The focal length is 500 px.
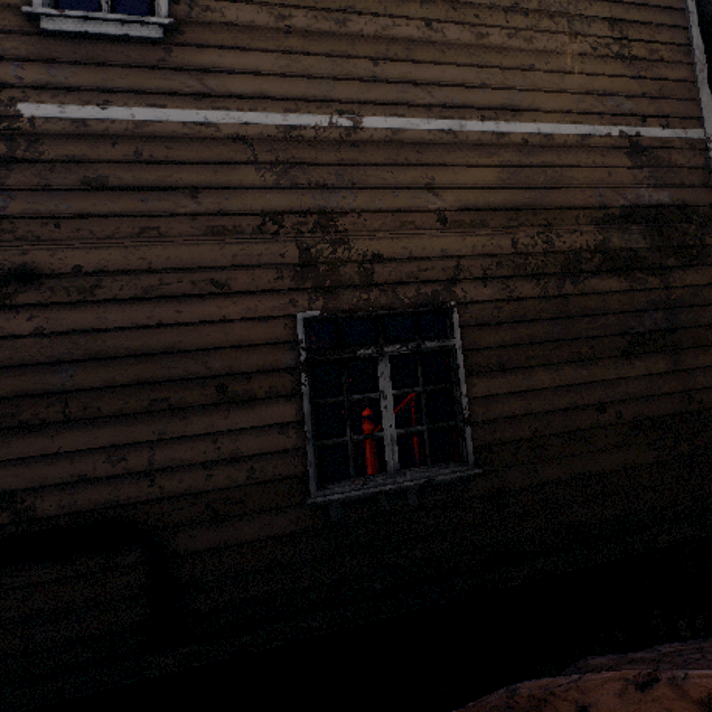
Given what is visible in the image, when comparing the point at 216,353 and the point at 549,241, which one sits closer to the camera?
the point at 216,353

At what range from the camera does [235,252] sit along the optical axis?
4.05m

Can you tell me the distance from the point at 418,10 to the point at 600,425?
4312mm

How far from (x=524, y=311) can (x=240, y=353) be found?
8.40 feet

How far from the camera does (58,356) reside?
384 centimetres

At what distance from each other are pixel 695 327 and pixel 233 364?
15.1ft

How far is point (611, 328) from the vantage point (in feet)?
15.4

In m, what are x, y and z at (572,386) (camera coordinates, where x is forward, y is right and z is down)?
(4.61, 2.08, 0.28)

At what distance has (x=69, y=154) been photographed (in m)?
3.85

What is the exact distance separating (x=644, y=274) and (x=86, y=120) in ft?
17.0

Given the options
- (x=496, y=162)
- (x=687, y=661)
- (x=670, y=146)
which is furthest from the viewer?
(x=670, y=146)

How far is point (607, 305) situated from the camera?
4.68 m

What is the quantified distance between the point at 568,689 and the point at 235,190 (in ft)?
12.5

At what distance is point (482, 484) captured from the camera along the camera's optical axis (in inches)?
174

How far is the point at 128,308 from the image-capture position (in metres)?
3.93

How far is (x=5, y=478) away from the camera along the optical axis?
3794 mm

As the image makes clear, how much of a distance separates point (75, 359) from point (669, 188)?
18.8ft

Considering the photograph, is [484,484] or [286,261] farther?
[484,484]

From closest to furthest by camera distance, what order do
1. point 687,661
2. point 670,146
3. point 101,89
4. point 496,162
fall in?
point 687,661 < point 101,89 < point 496,162 < point 670,146

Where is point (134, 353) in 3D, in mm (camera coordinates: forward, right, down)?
(3925, -1636, -42)

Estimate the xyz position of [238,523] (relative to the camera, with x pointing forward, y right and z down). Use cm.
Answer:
(407, -87, 125)

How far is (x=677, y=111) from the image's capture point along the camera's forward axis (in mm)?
4878
